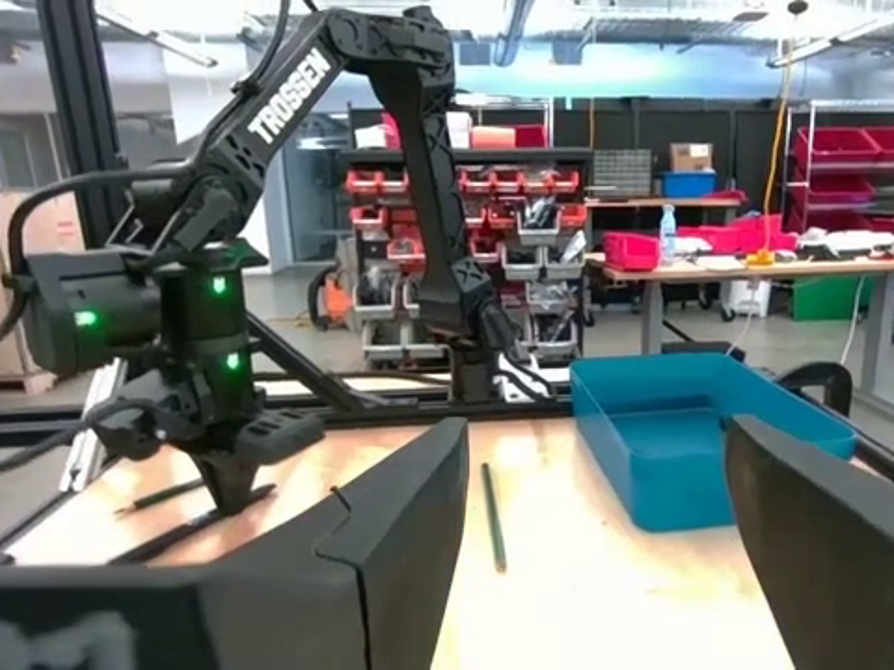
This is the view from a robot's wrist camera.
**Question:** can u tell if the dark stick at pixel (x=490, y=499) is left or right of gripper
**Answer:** Left.

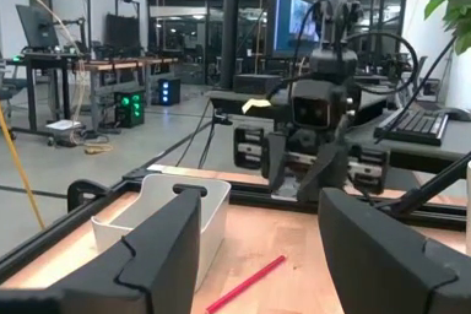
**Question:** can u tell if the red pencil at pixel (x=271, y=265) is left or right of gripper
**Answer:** Right.

